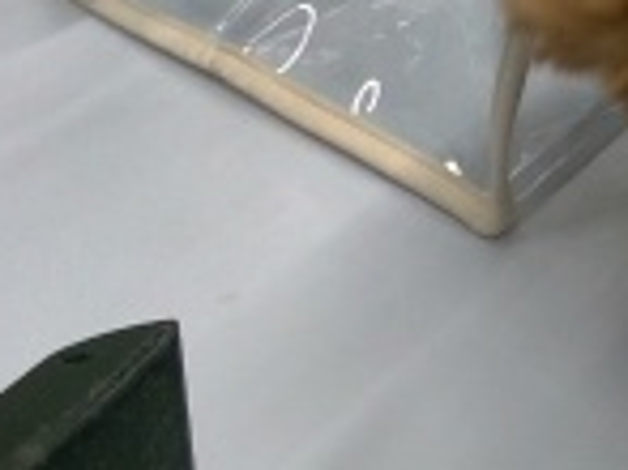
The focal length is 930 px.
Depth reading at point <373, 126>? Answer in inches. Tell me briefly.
About 11.2 in from the camera.
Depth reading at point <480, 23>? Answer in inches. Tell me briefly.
About 12.5 in from the camera.
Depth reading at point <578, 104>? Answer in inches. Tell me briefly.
About 11.1 in from the camera.
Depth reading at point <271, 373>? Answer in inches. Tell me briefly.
About 9.1 in from the camera.
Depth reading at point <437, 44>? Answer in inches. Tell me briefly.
About 12.2 in from the camera.
